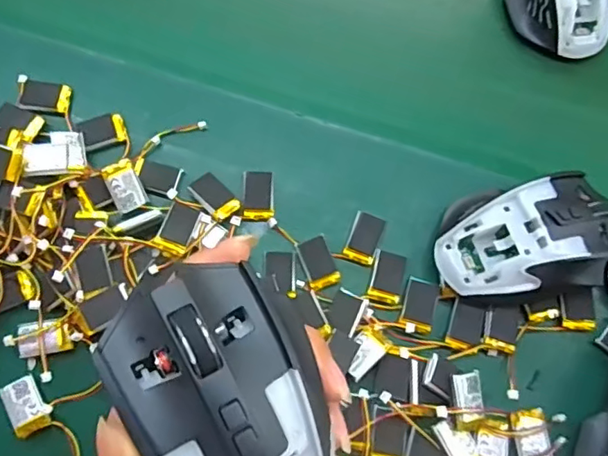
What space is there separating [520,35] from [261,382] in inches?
14.19

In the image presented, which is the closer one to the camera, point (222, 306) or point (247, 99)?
point (222, 306)

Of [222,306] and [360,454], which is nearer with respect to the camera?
[222,306]

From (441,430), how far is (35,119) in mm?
324

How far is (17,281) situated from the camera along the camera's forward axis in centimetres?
33.9

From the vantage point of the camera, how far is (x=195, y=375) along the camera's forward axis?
0.556 ft

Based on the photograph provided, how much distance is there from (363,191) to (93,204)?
17.8 centimetres

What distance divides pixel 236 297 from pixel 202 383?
0.100 feet

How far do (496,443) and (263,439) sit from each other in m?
0.209

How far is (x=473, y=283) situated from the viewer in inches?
13.36

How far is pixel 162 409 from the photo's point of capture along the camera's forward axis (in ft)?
0.553

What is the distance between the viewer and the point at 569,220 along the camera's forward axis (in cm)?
33.1

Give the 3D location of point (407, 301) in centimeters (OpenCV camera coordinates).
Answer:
(6.5, 4.6, 35.3)

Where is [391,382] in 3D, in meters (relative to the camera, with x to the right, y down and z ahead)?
(0.052, 0.094, 0.340)

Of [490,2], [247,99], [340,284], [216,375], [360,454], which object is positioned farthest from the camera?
[490,2]

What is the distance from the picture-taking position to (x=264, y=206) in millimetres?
364

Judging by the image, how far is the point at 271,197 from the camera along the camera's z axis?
1.205ft

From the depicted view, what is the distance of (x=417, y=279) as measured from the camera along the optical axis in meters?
0.357

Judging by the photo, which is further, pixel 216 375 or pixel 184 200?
pixel 184 200

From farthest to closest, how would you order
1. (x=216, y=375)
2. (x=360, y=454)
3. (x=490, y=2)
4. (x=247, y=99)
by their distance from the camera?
1. (x=490, y=2)
2. (x=247, y=99)
3. (x=360, y=454)
4. (x=216, y=375)

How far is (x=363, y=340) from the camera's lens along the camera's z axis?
0.340 meters

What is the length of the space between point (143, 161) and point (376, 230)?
16.2 cm

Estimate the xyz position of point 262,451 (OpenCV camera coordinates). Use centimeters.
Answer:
(-1.3, 7.0, 17.3)
